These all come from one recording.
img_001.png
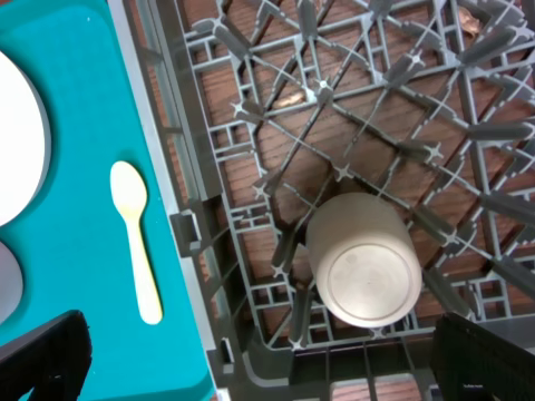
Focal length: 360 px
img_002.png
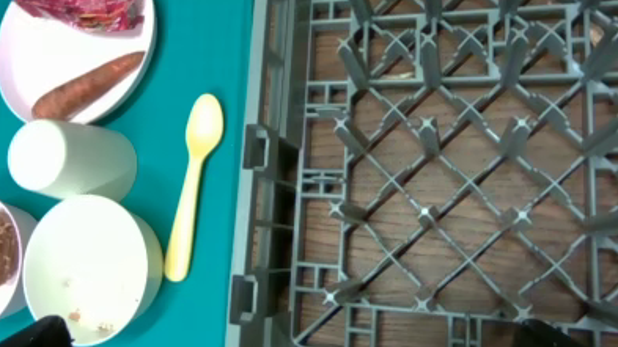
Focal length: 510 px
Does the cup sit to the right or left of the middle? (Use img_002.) Left
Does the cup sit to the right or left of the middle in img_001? Right
